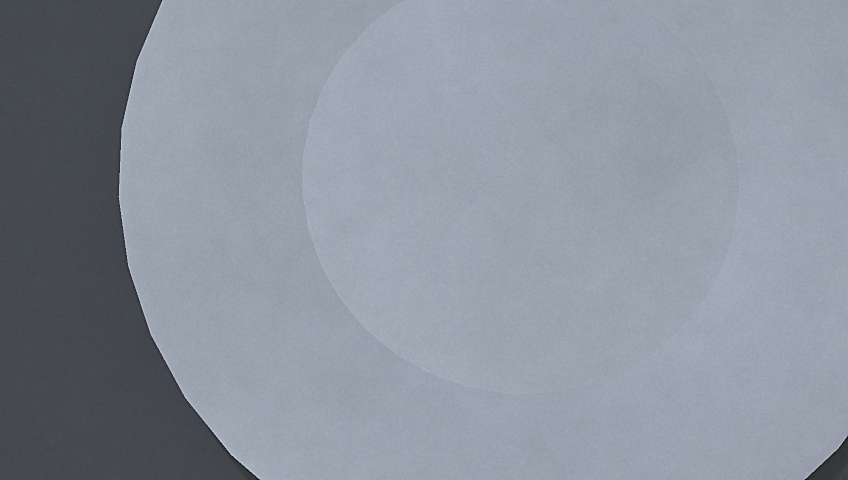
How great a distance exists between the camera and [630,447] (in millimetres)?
247

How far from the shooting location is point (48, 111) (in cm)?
27.4

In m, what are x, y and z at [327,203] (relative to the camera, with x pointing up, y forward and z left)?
(0.010, 0.265, 0.025)

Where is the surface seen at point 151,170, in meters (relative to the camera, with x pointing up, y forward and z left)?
(0.017, 0.252, 0.068)

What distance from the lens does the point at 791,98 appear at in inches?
10.36

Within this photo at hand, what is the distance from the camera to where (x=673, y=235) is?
0.263 m

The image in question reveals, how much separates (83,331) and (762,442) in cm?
17.2

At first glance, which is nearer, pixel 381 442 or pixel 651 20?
pixel 381 442

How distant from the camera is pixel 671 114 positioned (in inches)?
10.59

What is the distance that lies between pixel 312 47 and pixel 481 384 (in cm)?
9.9

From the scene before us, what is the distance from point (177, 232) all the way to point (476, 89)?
86 mm

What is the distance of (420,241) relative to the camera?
26.3 centimetres

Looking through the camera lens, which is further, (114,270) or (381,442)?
(114,270)

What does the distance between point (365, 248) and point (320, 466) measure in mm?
57

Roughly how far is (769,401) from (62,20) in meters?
0.211

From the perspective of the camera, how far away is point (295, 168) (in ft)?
0.873

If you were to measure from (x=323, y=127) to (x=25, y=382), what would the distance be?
101mm

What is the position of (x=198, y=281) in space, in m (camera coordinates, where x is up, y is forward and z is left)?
(-0.010, 0.250, 0.055)

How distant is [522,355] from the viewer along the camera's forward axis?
0.846 ft

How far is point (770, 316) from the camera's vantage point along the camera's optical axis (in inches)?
9.97
